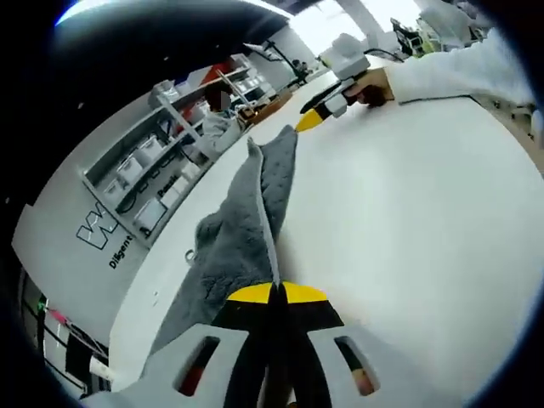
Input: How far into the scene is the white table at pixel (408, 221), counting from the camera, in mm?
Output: 104
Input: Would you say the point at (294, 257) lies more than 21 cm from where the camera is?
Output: no
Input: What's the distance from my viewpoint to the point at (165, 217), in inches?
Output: 74.4
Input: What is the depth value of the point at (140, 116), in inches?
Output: 83.6
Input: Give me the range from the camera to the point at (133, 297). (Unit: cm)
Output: 44.8
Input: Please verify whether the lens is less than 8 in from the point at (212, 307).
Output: yes
